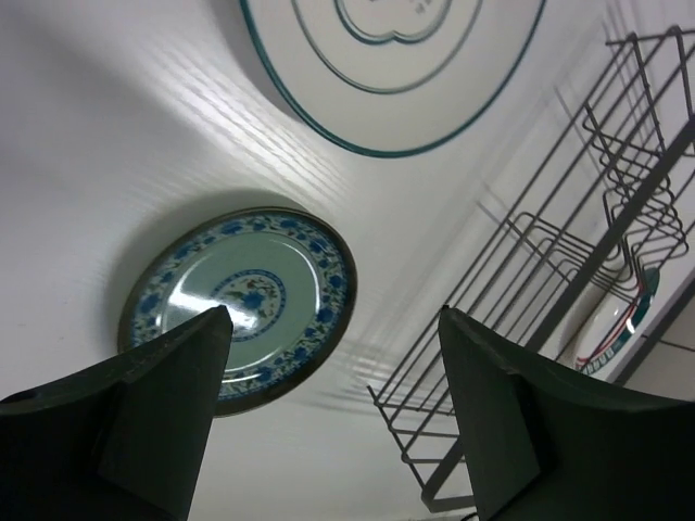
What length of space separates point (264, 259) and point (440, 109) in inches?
6.01

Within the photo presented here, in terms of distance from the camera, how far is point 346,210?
0.283 metres

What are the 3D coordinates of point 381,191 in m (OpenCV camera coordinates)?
(0.021, -0.047, 0.292)

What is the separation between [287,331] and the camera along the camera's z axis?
0.299 m

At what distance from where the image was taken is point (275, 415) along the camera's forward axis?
0.339 m

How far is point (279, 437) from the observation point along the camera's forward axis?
35.5cm

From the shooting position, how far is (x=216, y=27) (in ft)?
0.627

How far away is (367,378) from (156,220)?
9.37 inches

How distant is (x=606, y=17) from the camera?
331mm

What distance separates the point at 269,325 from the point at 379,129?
14.6cm

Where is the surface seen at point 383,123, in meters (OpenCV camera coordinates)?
(0.020, -0.085, 0.263)

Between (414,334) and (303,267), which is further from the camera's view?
(414,334)

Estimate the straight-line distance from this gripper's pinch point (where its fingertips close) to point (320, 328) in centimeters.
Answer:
16.4

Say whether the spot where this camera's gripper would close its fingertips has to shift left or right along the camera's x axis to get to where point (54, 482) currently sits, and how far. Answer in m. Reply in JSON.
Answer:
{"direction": "left", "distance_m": 0.037}

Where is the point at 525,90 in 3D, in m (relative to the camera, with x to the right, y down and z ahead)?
(0.131, -0.129, 0.320)

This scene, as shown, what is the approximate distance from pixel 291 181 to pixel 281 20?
84 millimetres

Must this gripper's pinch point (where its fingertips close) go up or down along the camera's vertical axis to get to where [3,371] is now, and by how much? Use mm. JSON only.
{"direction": "down", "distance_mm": 37}

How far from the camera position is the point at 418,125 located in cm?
27.8

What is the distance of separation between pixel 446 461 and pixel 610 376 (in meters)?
0.687

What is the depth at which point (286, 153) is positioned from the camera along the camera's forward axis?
0.240 metres

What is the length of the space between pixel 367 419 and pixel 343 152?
0.889 feet

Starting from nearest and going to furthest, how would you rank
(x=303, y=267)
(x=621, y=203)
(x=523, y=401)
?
(x=523, y=401)
(x=303, y=267)
(x=621, y=203)

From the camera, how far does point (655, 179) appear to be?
0.851ft

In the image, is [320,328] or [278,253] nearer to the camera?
[278,253]

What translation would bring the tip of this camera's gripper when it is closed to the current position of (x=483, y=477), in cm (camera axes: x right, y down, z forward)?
(3.8, 3.2, -5.0)

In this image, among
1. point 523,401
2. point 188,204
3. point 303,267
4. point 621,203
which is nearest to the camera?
point 523,401

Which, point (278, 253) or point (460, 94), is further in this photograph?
point (460, 94)
